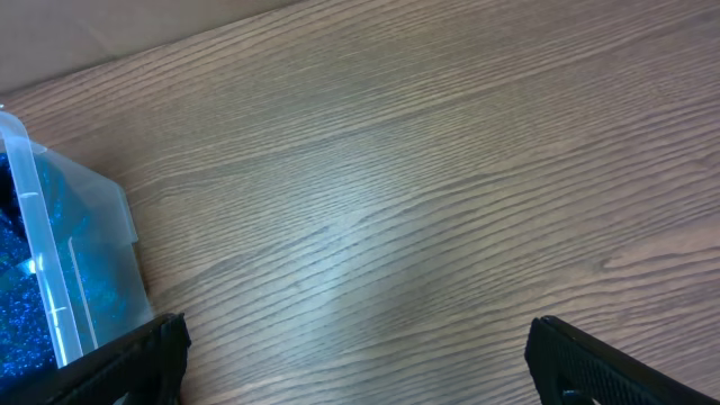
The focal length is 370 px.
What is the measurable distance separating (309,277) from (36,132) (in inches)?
13.39

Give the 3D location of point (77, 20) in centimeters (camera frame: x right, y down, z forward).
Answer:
(-27.4, -17.6, 35.4)

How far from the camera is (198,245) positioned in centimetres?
36.7

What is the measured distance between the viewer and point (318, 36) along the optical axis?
0.406 metres

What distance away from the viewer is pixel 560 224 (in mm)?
361

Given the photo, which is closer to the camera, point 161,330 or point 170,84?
point 161,330

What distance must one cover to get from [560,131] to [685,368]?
0.249m

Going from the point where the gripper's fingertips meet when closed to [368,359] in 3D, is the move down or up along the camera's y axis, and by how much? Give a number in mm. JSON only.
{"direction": "down", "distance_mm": 115}

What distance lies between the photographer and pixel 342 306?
35.3 cm

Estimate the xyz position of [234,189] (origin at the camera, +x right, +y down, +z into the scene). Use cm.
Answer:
(-12.6, -1.2, 37.7)

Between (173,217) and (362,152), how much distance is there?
0.206 meters

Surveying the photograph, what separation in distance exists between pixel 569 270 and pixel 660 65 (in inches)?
9.72

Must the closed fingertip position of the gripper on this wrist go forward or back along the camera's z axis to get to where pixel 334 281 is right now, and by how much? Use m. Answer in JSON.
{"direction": "forward", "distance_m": 0.263}

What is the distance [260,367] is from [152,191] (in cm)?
21.0

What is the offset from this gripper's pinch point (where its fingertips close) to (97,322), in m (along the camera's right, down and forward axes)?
(-0.197, 0.057, 0.180)

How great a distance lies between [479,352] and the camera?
342 millimetres

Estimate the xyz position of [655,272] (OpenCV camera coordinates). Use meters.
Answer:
(0.290, 0.070, 0.351)

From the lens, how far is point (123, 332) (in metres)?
0.301

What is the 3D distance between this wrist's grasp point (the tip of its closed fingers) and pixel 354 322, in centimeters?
26.8

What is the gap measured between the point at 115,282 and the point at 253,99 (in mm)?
221

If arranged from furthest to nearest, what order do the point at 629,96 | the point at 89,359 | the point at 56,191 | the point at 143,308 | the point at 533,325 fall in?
the point at 629,96, the point at 143,308, the point at 56,191, the point at 533,325, the point at 89,359

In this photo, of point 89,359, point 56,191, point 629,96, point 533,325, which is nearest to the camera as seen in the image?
point 89,359

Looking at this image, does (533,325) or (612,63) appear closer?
(533,325)

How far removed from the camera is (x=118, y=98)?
399mm

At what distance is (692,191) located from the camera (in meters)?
0.364

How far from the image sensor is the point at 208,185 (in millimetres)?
378
